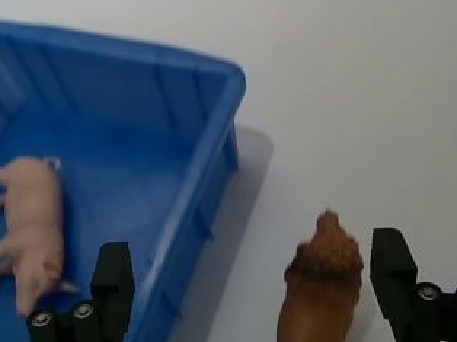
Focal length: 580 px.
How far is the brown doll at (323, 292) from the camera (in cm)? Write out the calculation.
Physical size ≈ 3.2 cm
Edge pixels: (285, 286), (358, 299)
Apparent size = sqrt((358 - 285)^2 + (299 - 286)^2) = 74 px
Depth = focal length * physical size / apparent size = 580 * 3.2 / 74 = 25.1 cm
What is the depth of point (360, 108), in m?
0.372
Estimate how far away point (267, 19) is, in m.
0.429
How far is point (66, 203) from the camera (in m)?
0.346
